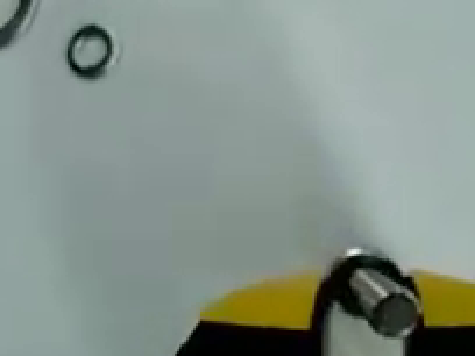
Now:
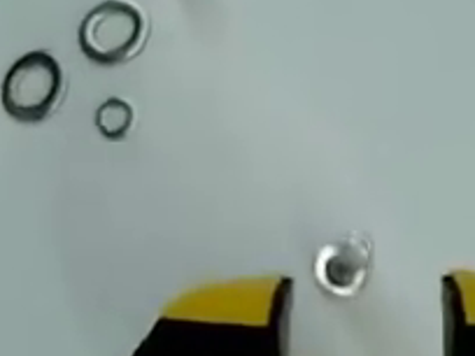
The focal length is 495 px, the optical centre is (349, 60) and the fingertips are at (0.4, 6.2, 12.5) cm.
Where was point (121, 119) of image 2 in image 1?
[99, 52]
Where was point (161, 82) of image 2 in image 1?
[154, 5]
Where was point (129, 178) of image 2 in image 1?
[103, 124]
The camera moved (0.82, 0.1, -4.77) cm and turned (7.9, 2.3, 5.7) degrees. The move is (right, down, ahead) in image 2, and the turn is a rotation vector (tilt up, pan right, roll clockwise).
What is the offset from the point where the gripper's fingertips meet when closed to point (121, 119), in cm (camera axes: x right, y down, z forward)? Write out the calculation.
Same point in image 1: (99, 52)
Lens distortion: large, but it has little effect on this depth
With the camera's turn undone = (99, 52) rotated by (-7.9, -2.3, -5.7) degrees = (75, 148)
Shift in x = 75 - 121 = -46 px
Pixels from centre = 75 - 349 = -274 px
Depth = (focal length · move right - pixels from centre · move ahead) / shift = (495 · 0.82 - (-274) · (-4.77)) / (-46) = (405.9 - 1306.98) / (-46) = -901.08 / (-46) = 19.6 cm
Right of the camera ≈ -9.8 cm
Down from the camera ≈ 2.6 cm
Offset = (right, down, depth) - fingertips = (-9.8, 2.6, 19.6) - (0.4, 6.2, 12.5) = (-10.2, -3.6, 7.1) cm
Between the fingers? no
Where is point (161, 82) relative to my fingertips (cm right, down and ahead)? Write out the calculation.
Same point in image 1: (154, 5)
Lens distortion: large, but it has little effect on this depth
With the camera's turn undone = (154, 5) rotated by (-7.9, -2.3, -5.7) degrees = (130, 94)
Shift in x = 130 - 161 = -31 px
Pixels from centre = 130 - 349 = -219 px
Depth = (focal length · move right - pixels from centre · move ahead) / shift = (495 · 0.82 - (-219) · (-4.77)) / (-31) = (405.9 - 1044.63) / (-31) = -638.73 / (-31) = 20.6 cm
Right of the camera ≈ -8.2 cm
Down from the camera ≈ 1.0 cm
Offset = (right, down, depth) - fingertips = (-8.2, 1.0, 20.6) - (0.4, 6.2, 12.5) = (-8.6, -5.2, 8.1) cm
Between the fingers? no
